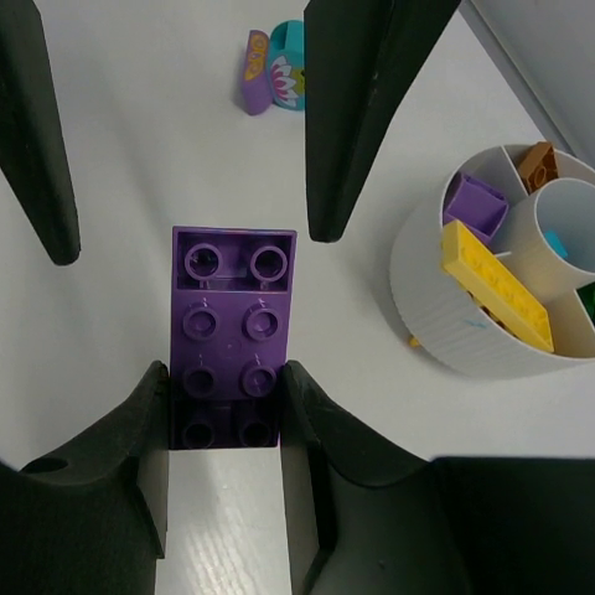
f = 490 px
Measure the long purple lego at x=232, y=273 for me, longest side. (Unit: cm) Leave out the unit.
6.3
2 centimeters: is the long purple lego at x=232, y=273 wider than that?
Yes.
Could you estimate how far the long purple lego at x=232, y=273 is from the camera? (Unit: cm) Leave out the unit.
13.4
